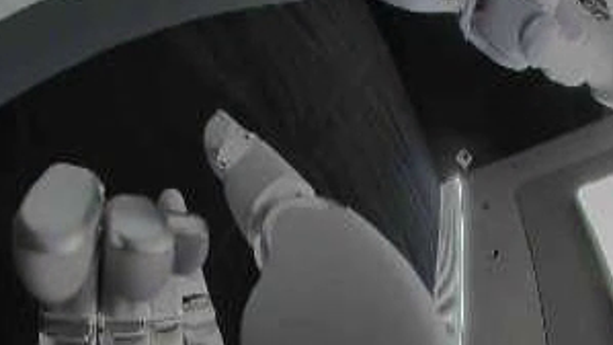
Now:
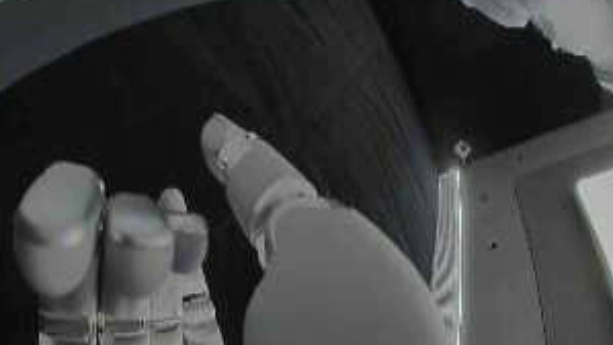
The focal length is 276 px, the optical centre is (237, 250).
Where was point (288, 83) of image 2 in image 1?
[291, 91]
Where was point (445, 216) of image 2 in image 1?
[447, 224]
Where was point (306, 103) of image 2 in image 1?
[309, 111]
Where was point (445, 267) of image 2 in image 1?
[447, 274]
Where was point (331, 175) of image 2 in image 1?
[330, 176]
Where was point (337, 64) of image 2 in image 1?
[339, 73]
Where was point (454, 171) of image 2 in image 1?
[455, 179]
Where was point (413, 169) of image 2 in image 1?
[414, 176]
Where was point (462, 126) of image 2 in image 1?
[463, 135]
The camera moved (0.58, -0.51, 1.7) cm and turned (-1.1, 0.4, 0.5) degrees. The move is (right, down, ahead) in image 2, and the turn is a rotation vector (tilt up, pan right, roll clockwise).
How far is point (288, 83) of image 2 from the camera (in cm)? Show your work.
In image 1: (291, 91)
Lens distortion: too large to triangulate
Estimated depth ≈ 105.9 cm
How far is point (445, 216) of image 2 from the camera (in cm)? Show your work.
In image 1: (447, 224)
Lens distortion: too large to triangulate
Estimated depth ≈ 194.5 cm
